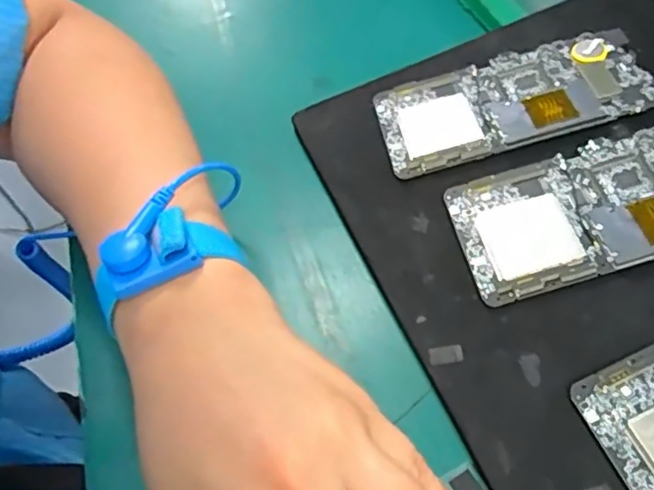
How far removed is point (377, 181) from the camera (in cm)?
32.6

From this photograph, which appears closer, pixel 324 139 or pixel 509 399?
pixel 509 399

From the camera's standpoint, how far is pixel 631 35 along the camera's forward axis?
32.9cm

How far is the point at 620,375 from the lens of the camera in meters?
0.23

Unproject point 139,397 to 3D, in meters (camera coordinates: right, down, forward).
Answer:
(-0.065, 0.054, 0.220)

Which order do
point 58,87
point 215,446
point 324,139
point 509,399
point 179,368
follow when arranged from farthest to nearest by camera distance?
1. point 324,139
2. point 58,87
3. point 509,399
4. point 179,368
5. point 215,446

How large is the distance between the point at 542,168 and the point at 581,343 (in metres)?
0.10

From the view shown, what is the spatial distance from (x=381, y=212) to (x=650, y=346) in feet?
0.48

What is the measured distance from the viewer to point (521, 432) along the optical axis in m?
0.23

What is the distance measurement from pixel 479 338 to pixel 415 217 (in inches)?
3.05

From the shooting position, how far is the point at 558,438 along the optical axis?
0.23 m

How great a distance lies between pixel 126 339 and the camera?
22.9 centimetres

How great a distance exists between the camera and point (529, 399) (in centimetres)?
23.8

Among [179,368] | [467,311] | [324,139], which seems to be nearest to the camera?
[179,368]

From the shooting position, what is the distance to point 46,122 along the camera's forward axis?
0.978 feet

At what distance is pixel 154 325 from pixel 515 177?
0.19m

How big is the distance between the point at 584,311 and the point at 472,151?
4.23 inches

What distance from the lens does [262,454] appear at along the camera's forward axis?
18.3 cm

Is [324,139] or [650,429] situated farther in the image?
[324,139]

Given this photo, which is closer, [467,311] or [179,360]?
[179,360]

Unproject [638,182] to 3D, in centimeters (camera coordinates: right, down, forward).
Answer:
(15.4, -3.1, 27.4)

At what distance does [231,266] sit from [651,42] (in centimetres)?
27.5

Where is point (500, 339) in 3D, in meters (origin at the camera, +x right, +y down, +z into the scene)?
(0.077, 0.042, 0.255)
